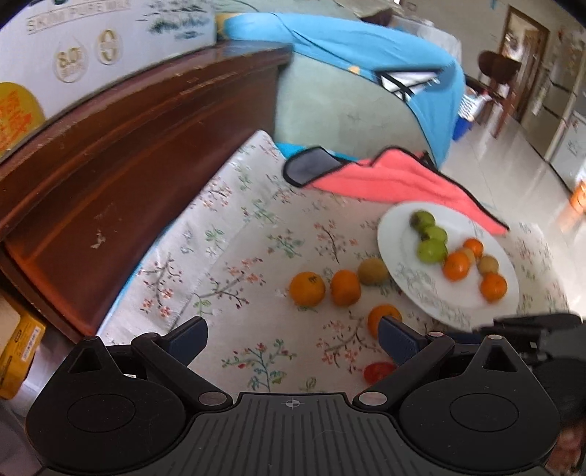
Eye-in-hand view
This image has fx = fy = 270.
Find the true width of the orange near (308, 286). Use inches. 1.2 inches
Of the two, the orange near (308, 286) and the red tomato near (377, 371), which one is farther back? The orange
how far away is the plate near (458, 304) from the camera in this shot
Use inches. 9.8 inches
